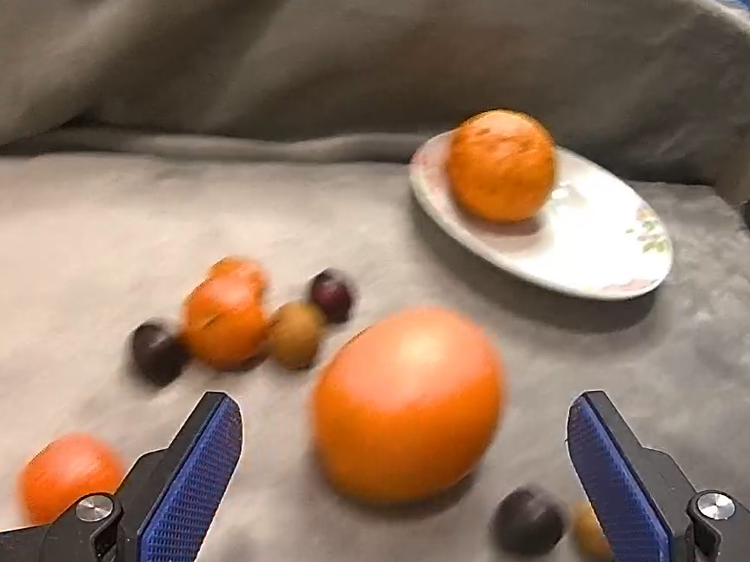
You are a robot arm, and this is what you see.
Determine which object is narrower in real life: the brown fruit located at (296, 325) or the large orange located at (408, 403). The brown fruit.
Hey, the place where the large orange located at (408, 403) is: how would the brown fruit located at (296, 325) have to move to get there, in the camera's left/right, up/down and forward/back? Right 46 millimetres / down 18 millimetres / back 55 millimetres.
